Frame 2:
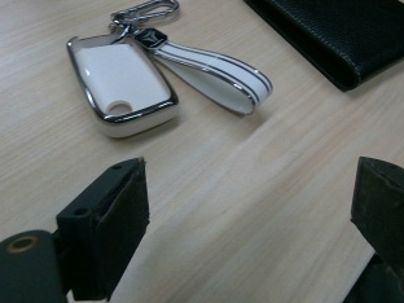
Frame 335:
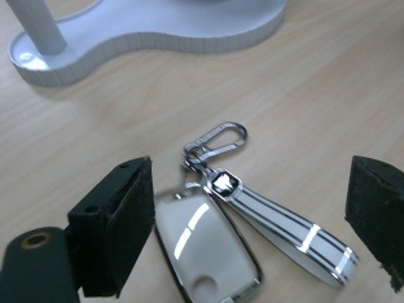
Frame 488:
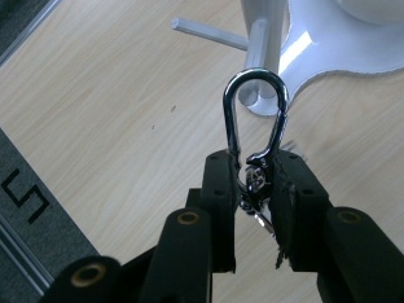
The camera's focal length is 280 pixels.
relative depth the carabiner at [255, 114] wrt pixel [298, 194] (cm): 24
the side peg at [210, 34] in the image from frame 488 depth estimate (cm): 17
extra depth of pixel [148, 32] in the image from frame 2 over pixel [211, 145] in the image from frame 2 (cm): 3
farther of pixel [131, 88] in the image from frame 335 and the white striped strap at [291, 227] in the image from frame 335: pixel [131, 88] in the image from frame 335
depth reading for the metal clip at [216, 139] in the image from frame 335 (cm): 19
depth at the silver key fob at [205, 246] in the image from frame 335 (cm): 14
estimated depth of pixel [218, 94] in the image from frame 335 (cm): 21
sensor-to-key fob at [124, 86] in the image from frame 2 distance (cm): 15
